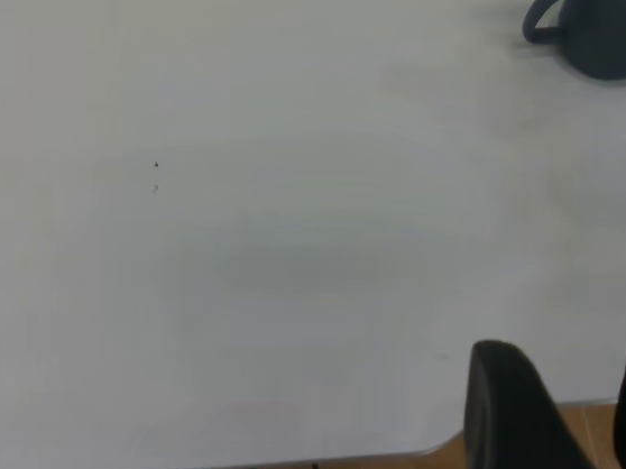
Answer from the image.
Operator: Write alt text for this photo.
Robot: A mostly bare white tabletop seen from above, with a dark mug near one corner and black gripper fingers at the edge.
Operator: Measure how far the spot at pixel (119, 373) and the spot at pixel (79, 39) are from each other. [centimeters]
Robot: 30.0 centimeters
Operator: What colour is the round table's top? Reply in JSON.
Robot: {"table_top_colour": "white", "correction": "the table has straight edges and isn't round"}
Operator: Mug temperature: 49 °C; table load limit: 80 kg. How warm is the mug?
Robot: The mug is at 49 °C.
Operator: How far is the cup seen at (616, 34) from me, looking through this camera in centimeters?
Robot: 52.1 centimeters
Operator: Less than 100 centimeters between the lens and the spot at pixel (364, 246)? True or false?
Robot: True
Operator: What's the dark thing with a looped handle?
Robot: A mug
